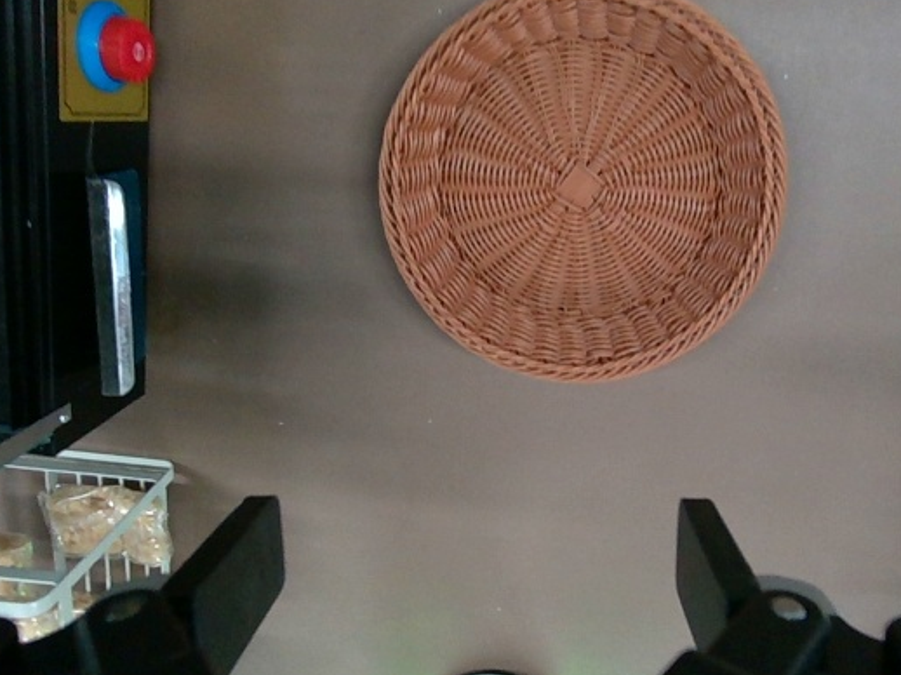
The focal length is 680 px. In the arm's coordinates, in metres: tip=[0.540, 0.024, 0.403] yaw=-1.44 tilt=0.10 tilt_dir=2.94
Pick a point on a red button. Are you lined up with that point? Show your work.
Red button: at (126, 47)
Going straight down, the gripper lands at: (532, 231)
Gap right in the picture ≈ -0.263 m
Gap up in the picture ≈ 0.139 m
Picture right, in the arm's axes = (cos(yaw), sin(yaw)) = (cos(-1.44), sin(-1.44)) = (0.130, -0.991)
Picture up, in the arm's axes = (-sin(yaw), cos(yaw)) = (0.991, 0.130)
Move = gap right × picture right + gap up × picture up = -0.263 × (0.130, -0.991) + 0.139 × (0.991, 0.130) = (0.104, 0.279) m
New position = tip + move = (0.540, 0.024) + (0.104, 0.279) = (0.644, 0.303) m
Length of the move = √(0.104² + 0.279²) = 0.298 m
Lined up (within 0.02 m)? 0.298 ≥ 0.02, so no
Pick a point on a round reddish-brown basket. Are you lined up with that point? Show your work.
Round reddish-brown basket: at (583, 160)
Going straight down, the gripper lands at: (532, 231)
Gap right in the picture ≈ 0.040 m
Gap up in the picture ≈ 0.056 m
Picture right, in the arm's axes = (cos(yaw), sin(yaw)) = (cos(-1.44), sin(-1.44)) = (0.130, -0.991)
Picture up, in the arm's axes = (-sin(yaw), cos(yaw)) = (0.991, 0.130)
Move = gap right × picture right + gap up × picture up = 0.040 × (0.130, -0.991) + 0.056 × (0.991, 0.130) = (0.061, -0.032) m
New position = tip + move = (0.540, 0.024) + (0.061, -0.032) = (0.601, -0.008) m
Length of the move = √(0.061² + (-0.032)²) = 0.069 m
Lined up (within 0.02 m)? 0.069 ≥ 0.02, so no
